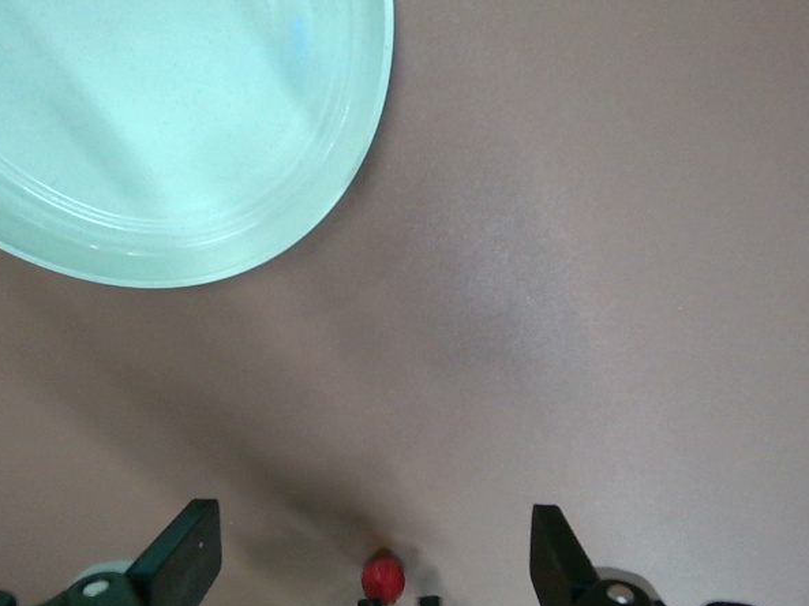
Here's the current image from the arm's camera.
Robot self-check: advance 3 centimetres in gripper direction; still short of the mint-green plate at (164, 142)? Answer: Yes.
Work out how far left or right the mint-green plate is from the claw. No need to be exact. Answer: Left by 9 centimetres.
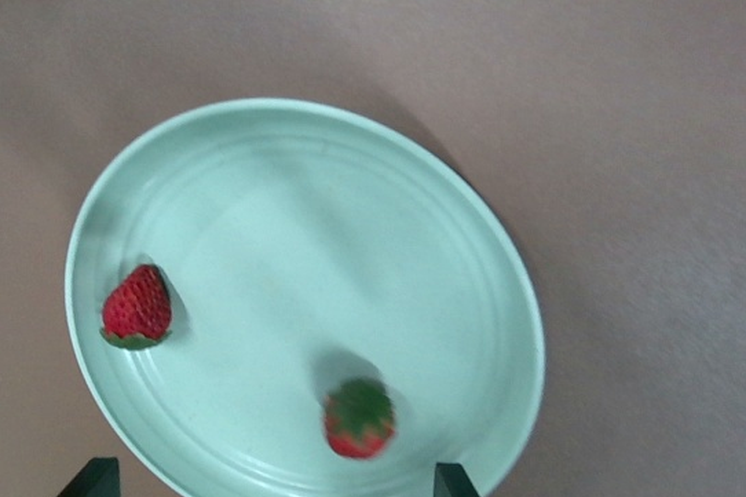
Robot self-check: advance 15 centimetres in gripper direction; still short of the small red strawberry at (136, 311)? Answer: No.
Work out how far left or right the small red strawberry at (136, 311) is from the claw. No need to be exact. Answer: Left by 6 centimetres.
